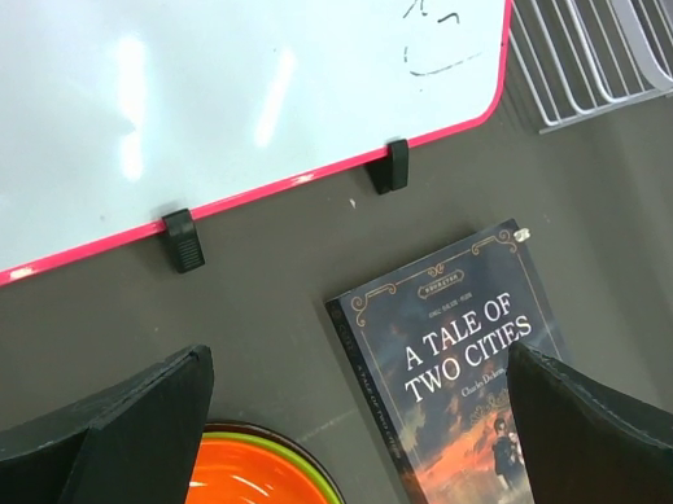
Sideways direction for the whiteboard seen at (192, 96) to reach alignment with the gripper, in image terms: right.
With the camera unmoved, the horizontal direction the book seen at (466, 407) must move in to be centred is left.
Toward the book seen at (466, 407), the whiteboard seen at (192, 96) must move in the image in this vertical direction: down.
